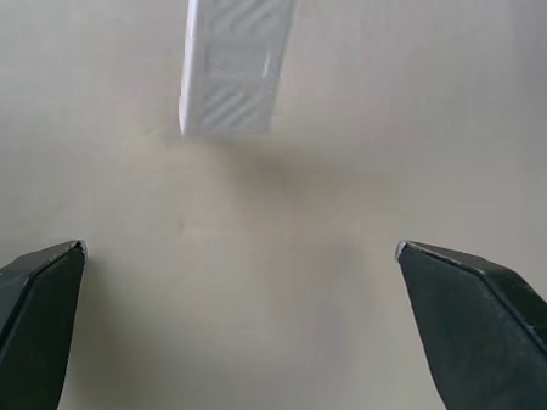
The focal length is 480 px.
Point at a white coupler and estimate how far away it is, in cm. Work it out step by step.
Position in the image: (237, 43)
Endpoints: (184, 34), (286, 42)
Size in pixels = √((286 - 184)² + (42 - 34)²) = 102 px
Actual size ≈ 1.9 cm
Distance from the camera = focal length · actual size / size in pixels = 480 · 1.9 / 102 = 8.9 cm
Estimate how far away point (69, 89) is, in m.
0.10
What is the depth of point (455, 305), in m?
0.08
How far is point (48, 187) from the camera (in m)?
0.10
